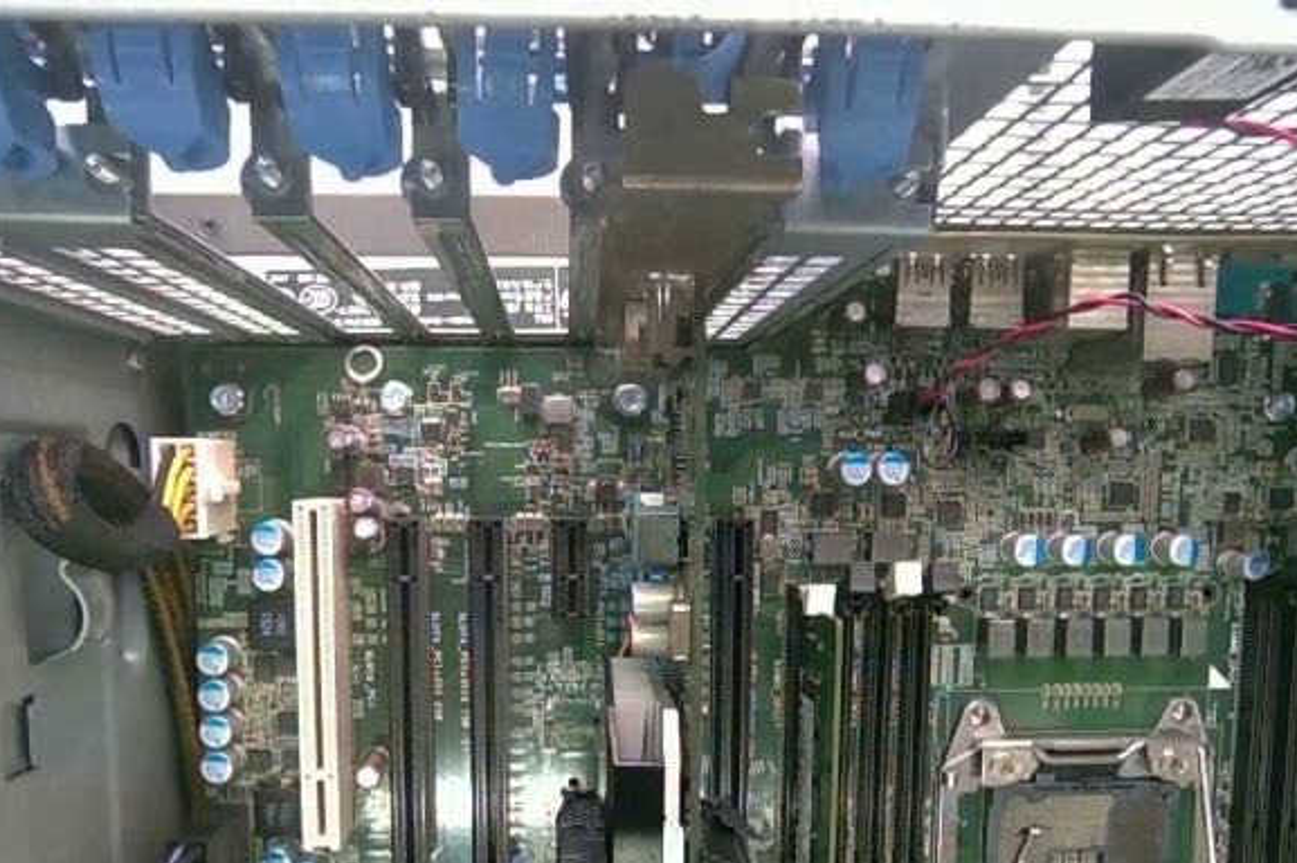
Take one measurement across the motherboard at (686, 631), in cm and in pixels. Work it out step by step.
Real size ≈ 27.6 cm
Opposite edges: (199, 611), (1248, 655)
Size in pixels = √((1248 - 199)² + (655 - 611)²) = 1050 px
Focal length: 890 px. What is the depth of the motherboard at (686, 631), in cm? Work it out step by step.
Depth = focal length · real size / size in pixels = 890 · 27.6 / 1050 = 23.4 cm
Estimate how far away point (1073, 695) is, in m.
0.234
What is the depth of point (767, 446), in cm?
22.5
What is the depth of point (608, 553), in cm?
22.6
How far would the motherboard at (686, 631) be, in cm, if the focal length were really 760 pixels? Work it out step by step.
Depth = focal length · real size / size in pixels = 760 · 27.6 / 1050 = 20.0 cm
